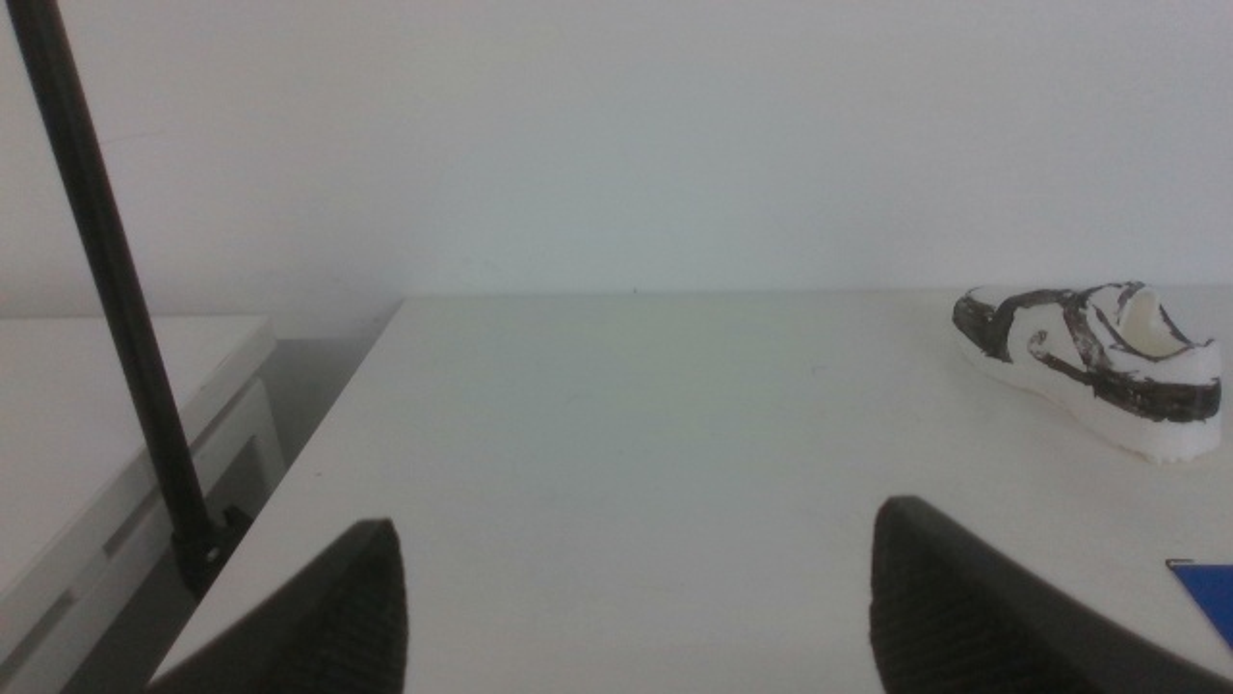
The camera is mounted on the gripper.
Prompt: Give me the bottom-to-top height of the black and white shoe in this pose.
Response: approx. 2.8 in

